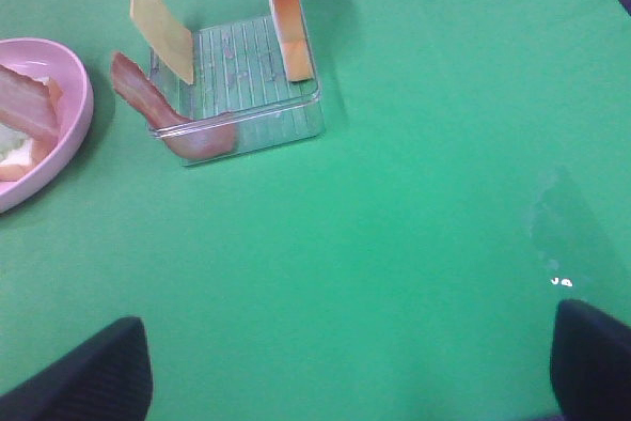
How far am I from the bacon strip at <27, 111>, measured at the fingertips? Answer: 43.6 centimeters.
